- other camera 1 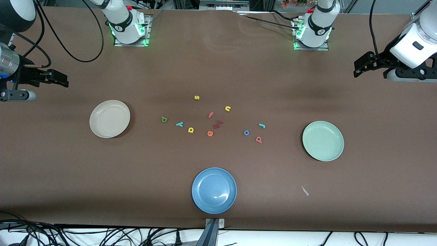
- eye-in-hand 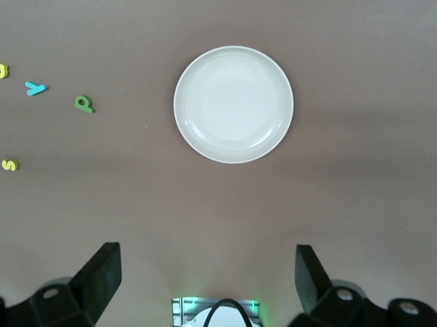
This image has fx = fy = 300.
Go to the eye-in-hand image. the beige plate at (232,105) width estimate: 8 inches
